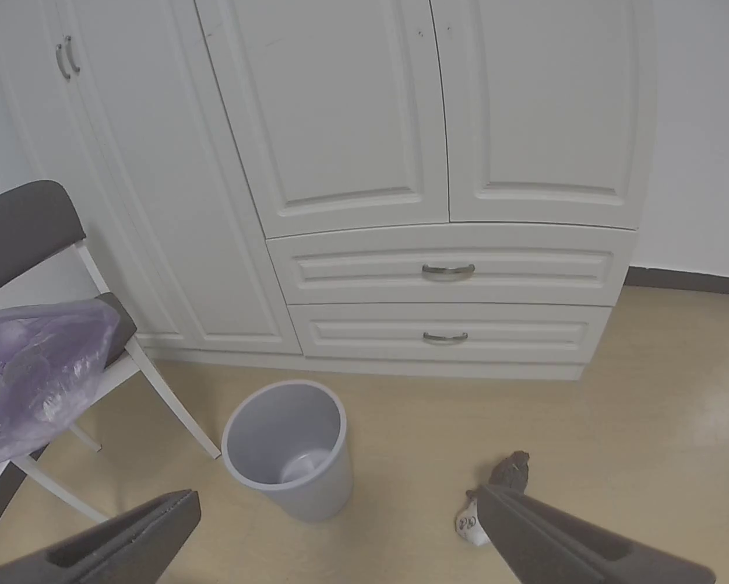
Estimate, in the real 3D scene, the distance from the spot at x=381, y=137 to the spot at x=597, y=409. 0.832 m.
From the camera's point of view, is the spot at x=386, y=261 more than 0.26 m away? Yes.
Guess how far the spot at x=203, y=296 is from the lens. 0.802 m.
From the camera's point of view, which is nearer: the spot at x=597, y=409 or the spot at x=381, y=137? The spot at x=381, y=137.
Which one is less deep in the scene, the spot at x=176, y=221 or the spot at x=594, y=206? The spot at x=594, y=206.
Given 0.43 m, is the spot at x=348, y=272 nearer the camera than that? No.
